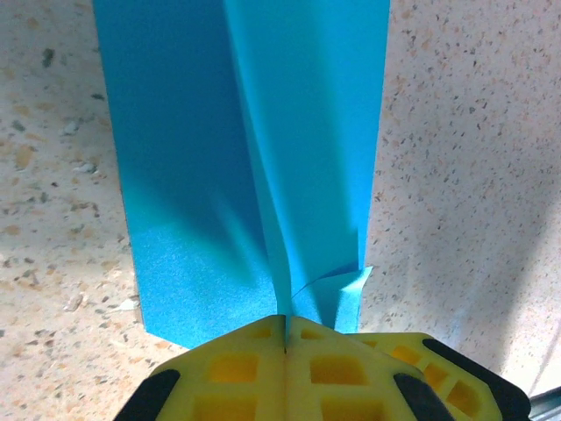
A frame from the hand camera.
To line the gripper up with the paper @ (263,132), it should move 1 cm left and 5 cm up.
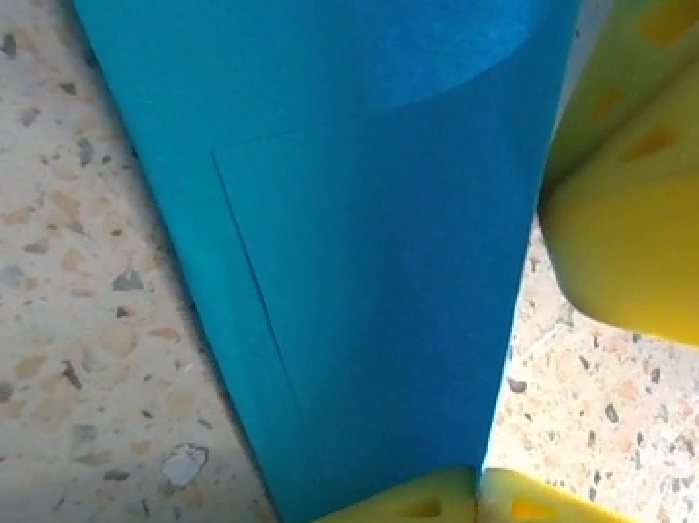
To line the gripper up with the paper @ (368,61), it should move 1 cm left and 5 cm up.
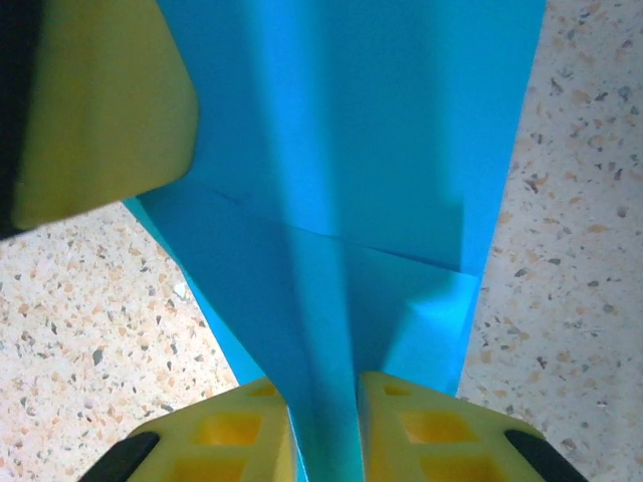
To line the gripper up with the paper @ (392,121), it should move 2 cm right and 6 cm up.
